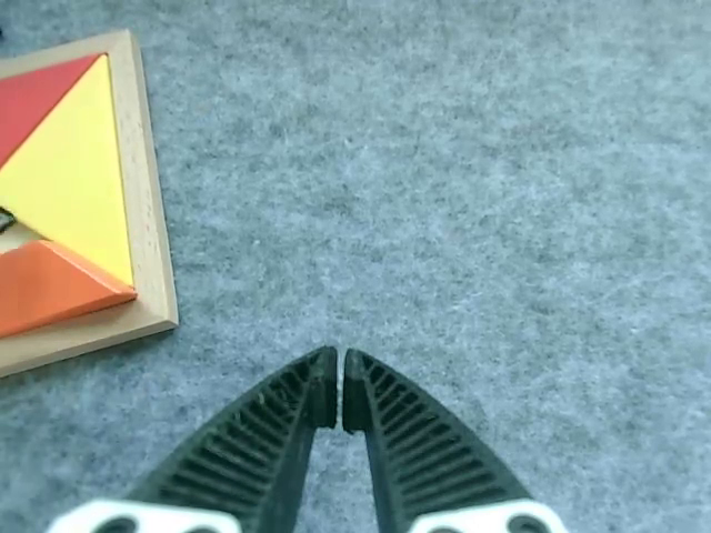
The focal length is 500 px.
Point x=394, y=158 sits 0.18m from the camera.
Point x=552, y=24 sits 0.19m from the camera.
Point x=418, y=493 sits 0.08m from the camera.
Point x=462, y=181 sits 0.17m from the camera.
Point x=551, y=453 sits 0.14m from the camera.
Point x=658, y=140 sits 0.17m from the camera.
